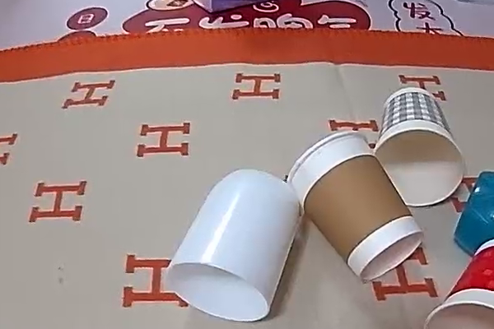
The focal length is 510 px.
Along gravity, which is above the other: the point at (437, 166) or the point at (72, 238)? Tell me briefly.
It's the point at (437, 166).
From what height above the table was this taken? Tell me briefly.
It's 29.6 centimetres up.
